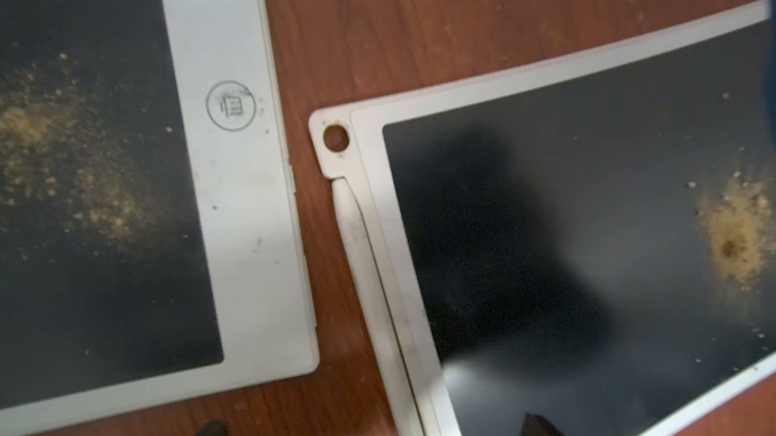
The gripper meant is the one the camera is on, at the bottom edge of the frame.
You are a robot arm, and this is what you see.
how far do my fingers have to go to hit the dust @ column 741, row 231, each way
right 159 mm, then up 17 mm, then forward 76 mm

